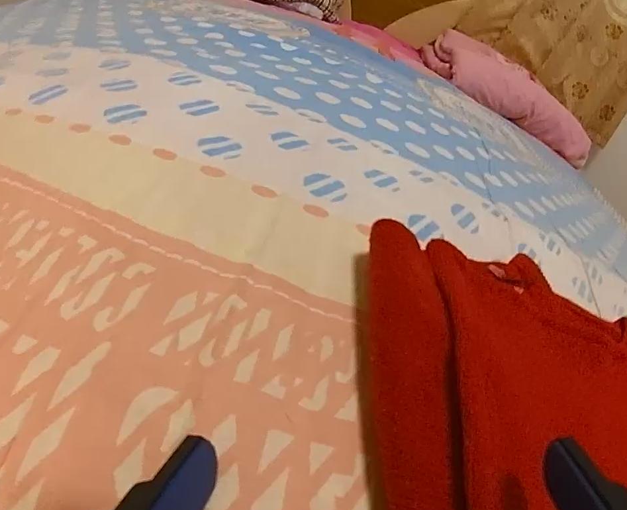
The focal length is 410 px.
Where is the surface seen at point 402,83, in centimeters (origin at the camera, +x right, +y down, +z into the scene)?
(15.4, -32.8, 70.8)

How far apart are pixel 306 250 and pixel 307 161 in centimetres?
9.6

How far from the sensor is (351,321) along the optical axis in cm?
18.1

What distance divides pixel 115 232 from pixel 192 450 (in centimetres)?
11.0

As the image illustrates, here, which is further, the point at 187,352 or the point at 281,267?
the point at 281,267

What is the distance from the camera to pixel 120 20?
50.0cm

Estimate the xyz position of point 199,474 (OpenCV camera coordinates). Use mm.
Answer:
(-33, 56, 94)

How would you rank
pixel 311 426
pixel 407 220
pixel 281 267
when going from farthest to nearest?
1. pixel 407 220
2. pixel 281 267
3. pixel 311 426

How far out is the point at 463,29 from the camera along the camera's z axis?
4.357 ft

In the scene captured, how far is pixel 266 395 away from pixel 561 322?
200 mm

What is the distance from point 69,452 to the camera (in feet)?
0.310

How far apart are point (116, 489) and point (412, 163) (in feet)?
1.134

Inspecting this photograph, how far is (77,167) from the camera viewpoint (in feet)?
0.630

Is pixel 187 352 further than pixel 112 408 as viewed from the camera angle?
Yes

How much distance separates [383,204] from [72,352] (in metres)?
0.211

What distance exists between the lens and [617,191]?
1.601 meters

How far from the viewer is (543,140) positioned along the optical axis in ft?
3.492

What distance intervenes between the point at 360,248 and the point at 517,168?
0.475m

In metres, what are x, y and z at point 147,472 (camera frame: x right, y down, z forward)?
(-0.051, 0.060, 0.099)

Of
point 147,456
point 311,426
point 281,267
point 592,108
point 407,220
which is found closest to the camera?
point 147,456

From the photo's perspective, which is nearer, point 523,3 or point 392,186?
point 392,186

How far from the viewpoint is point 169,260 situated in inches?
6.61

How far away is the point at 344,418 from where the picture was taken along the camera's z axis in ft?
0.456
